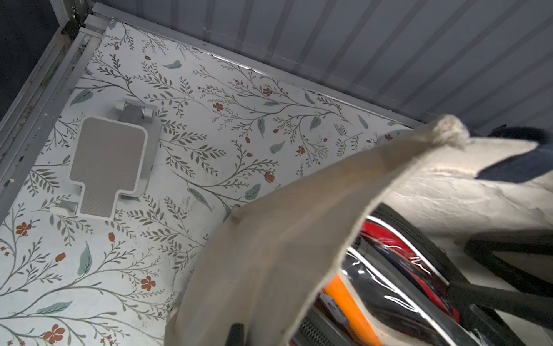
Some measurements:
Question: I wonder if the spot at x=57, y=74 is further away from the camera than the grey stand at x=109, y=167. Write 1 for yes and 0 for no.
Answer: 1

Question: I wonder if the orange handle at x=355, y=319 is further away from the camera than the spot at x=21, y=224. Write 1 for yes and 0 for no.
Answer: 0

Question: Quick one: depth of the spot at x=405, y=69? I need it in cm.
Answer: around 50.2 cm

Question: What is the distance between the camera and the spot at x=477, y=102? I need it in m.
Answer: around 0.561 m

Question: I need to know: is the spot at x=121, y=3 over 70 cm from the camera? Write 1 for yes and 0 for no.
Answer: 0

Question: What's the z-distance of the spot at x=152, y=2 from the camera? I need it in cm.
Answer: around 40.9 cm

